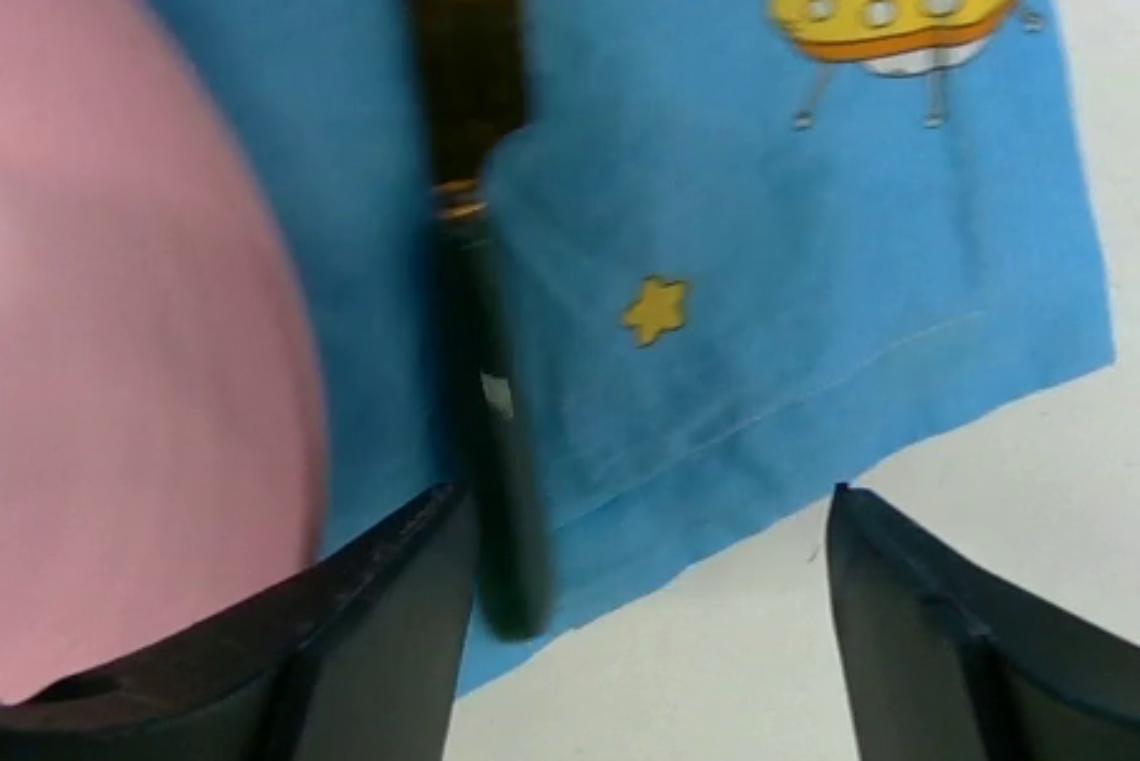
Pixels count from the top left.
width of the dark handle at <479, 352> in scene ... 0.011m
